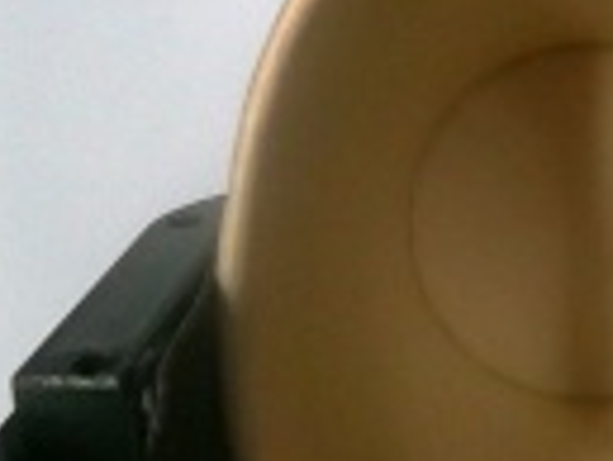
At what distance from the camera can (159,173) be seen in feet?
0.796

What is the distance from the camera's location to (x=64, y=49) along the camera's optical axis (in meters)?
0.247

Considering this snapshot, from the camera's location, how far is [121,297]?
0.077m

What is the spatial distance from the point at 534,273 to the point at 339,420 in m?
0.069

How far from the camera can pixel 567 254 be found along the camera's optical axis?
0.487ft

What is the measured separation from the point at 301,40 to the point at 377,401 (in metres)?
0.042

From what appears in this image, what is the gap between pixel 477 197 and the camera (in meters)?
0.147

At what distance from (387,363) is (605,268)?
2.10 inches

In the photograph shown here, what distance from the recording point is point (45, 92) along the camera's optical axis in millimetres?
248

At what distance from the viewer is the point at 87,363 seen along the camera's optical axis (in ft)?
0.228

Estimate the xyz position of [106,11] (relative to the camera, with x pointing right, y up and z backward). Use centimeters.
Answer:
(-4.4, 5.0, -24.4)

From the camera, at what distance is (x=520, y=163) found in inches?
5.74

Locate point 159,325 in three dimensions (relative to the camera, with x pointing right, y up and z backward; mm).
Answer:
(-10, -6, -72)

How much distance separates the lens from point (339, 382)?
0.300ft

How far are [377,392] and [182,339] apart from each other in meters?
0.033

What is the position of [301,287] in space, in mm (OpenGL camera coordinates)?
(0, -4, -83)
